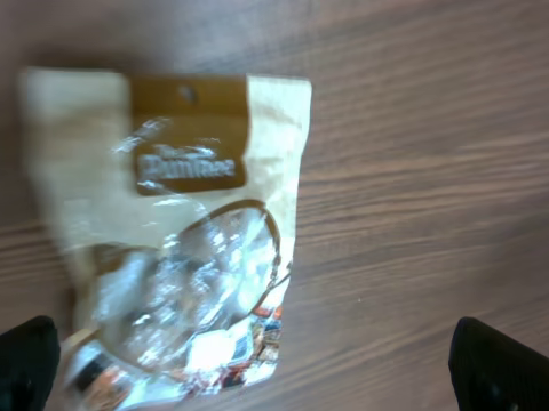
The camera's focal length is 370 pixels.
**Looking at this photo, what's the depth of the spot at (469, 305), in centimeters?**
35.0 cm

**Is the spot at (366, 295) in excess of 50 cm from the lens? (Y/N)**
N

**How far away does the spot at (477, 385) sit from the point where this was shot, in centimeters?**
8.5 cm

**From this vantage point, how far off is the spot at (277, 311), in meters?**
0.259 m

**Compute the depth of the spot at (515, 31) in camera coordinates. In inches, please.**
10.3 in

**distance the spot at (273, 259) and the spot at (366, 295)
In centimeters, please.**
11.1 cm

